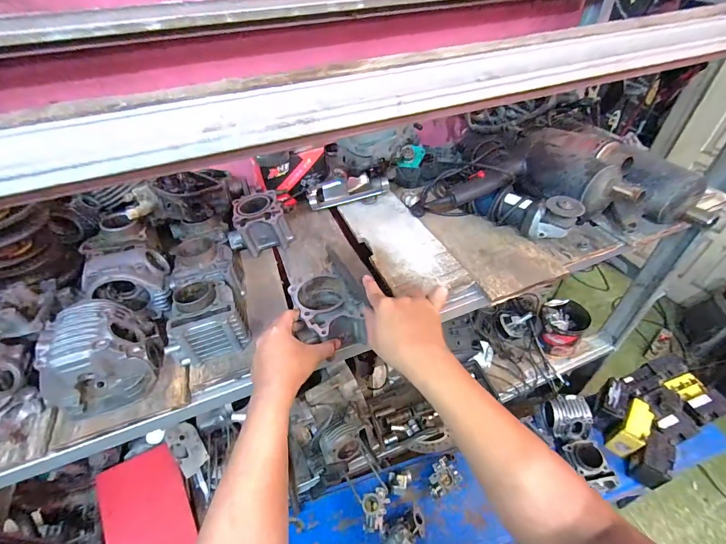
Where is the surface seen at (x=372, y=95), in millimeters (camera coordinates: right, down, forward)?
(10, -154, 309)

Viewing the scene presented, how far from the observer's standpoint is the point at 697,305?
62.33 inches

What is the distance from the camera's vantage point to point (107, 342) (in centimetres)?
47.7

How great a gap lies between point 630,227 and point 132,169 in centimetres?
82.1

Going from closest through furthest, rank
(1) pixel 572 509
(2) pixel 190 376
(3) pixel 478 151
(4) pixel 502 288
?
(1) pixel 572 509, (2) pixel 190 376, (4) pixel 502 288, (3) pixel 478 151

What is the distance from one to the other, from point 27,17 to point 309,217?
0.534m

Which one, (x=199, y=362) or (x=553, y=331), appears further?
(x=553, y=331)

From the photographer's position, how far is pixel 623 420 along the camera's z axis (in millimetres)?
888

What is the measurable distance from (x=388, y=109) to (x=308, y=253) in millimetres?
464

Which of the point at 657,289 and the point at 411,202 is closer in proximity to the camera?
the point at 411,202

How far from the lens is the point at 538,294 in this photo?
1.335 metres

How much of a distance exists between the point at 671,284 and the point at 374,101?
2.082m

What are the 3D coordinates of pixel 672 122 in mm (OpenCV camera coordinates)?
(1451, -699, 1565)

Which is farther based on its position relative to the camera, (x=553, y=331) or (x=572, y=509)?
(x=553, y=331)

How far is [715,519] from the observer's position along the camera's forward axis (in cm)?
111.3

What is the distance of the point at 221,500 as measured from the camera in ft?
1.093

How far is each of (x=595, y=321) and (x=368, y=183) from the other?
175.0 cm

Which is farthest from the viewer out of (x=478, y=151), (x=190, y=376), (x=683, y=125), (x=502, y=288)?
(x=683, y=125)

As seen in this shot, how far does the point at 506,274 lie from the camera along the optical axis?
2.108 ft

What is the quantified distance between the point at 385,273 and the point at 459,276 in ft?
0.459

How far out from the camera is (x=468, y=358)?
1.050m

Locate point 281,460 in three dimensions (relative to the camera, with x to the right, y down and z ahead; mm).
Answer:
(-87, 203, 372)

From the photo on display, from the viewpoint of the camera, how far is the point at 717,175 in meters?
0.786
